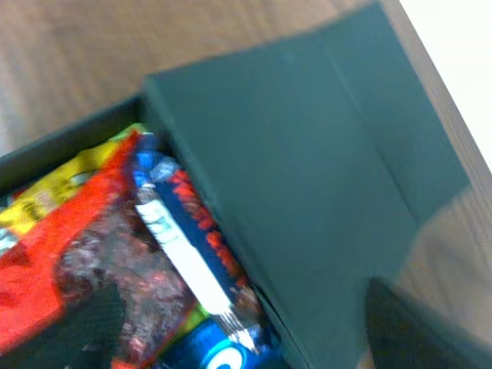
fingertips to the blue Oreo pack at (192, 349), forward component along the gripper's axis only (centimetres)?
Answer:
5.3 cm
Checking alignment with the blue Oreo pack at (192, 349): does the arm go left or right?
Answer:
left
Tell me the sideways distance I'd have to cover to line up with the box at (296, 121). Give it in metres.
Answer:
right by 0.038 m
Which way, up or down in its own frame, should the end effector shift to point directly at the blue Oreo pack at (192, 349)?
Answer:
down
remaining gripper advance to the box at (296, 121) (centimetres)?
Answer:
14.4 cm
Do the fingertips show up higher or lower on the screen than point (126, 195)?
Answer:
lower
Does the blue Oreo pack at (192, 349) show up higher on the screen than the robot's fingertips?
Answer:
no
